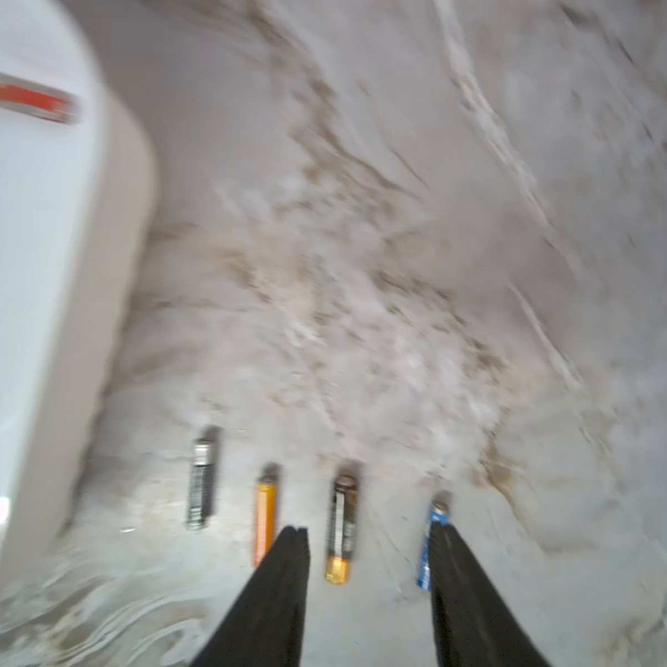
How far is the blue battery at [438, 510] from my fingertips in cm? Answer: I'd put it at 12.5cm.
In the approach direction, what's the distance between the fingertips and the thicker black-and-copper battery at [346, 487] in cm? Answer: It's 7.8cm.
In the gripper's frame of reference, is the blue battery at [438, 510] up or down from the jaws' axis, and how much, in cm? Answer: It's 8.7cm down.
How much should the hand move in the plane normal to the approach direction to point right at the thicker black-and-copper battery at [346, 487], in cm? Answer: Go 1.4cm left and 6.7cm down.
